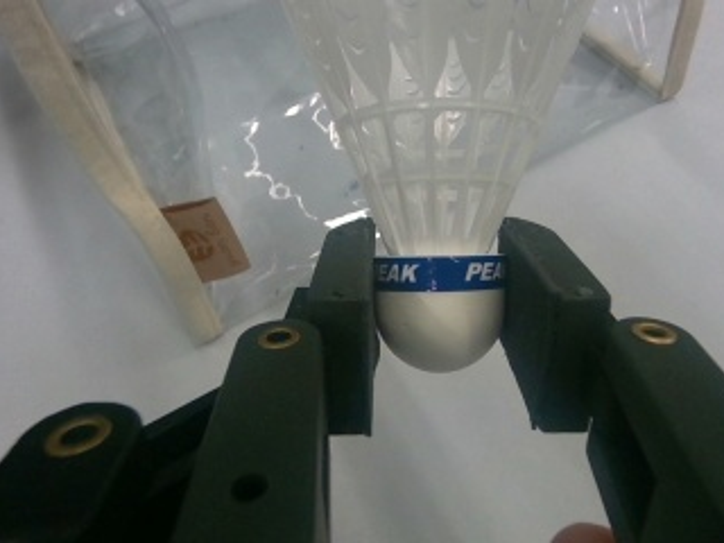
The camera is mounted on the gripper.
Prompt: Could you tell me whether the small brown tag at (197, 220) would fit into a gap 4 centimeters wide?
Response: yep

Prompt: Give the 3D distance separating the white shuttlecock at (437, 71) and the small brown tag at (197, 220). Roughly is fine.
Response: 10 centimeters

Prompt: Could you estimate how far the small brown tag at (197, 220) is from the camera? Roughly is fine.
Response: 15 centimeters

